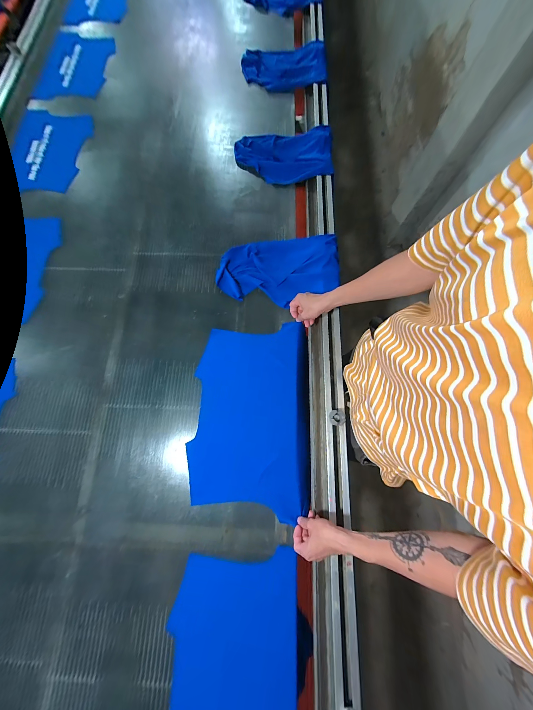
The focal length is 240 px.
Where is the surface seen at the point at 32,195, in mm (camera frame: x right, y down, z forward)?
(-847, -577, 863)

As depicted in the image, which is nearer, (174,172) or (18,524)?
(18,524)

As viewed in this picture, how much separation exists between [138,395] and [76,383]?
19.9 cm

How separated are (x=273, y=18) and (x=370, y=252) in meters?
1.22

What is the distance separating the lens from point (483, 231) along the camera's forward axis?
0.24 metres

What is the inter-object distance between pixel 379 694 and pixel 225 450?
1877 mm

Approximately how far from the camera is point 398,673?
138.0cm

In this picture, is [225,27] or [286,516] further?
[225,27]

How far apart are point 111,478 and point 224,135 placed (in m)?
1.22

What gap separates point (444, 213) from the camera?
4.181 ft

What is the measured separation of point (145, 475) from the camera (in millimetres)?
620

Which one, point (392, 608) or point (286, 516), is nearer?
point (286, 516)

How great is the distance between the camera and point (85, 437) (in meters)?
0.65

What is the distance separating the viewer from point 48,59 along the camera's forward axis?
100.8cm

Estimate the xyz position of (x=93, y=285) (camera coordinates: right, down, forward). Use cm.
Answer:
(-55.6, -22.3, 76.7)

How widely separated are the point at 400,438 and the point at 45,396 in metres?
0.89

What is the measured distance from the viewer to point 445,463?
27.2 cm

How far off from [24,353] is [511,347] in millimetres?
1073

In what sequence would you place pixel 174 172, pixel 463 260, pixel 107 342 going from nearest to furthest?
1. pixel 463 260
2. pixel 107 342
3. pixel 174 172

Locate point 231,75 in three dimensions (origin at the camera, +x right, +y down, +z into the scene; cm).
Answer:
(-14.3, -115.1, 98.1)

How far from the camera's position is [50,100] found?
37.88 inches

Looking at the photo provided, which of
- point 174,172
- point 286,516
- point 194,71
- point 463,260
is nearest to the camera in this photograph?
point 463,260

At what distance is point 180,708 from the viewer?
2.191 feet
